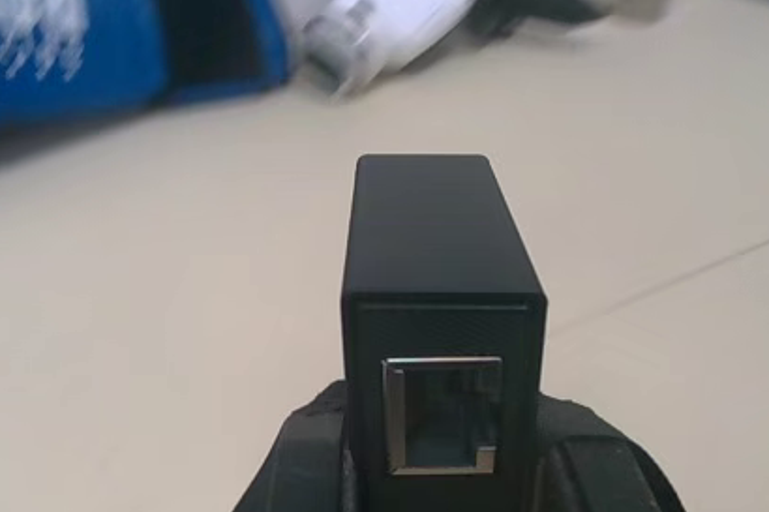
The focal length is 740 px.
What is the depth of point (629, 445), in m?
0.07
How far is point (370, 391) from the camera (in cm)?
7.3
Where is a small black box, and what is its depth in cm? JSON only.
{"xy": [441, 299], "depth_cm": 7.0}
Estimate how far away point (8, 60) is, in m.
0.36
